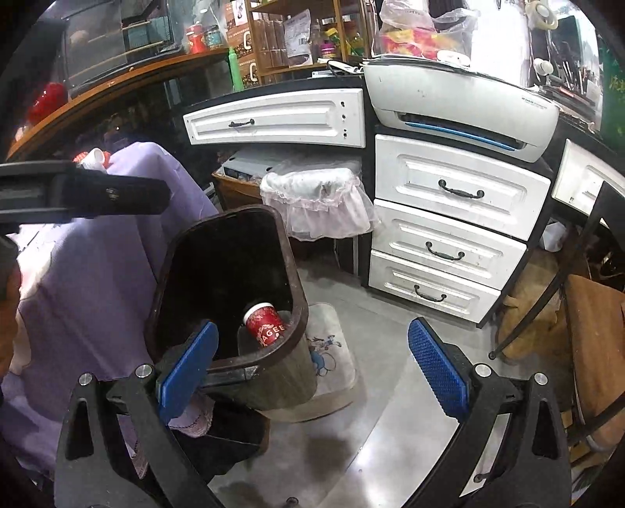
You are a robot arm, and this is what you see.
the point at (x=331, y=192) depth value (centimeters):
62
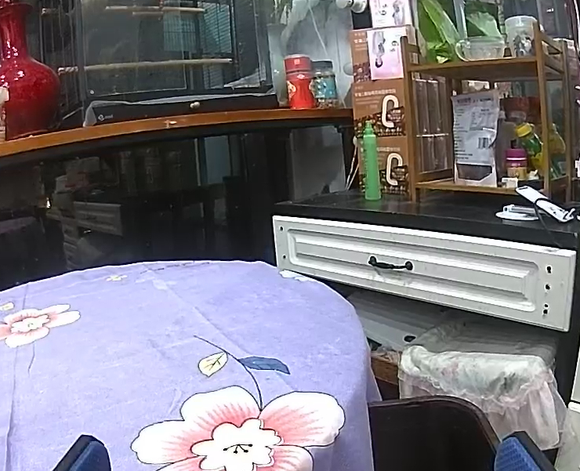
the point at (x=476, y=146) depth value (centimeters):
104
